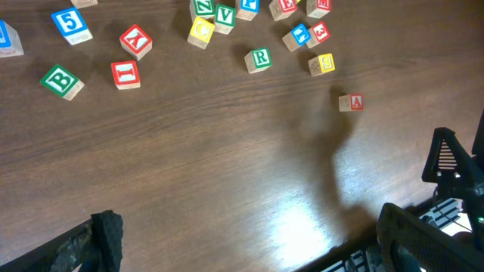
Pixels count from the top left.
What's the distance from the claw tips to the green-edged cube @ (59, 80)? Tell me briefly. The gap between the jaw tips and the green-edged cube @ (59, 80) is about 31.7 cm.
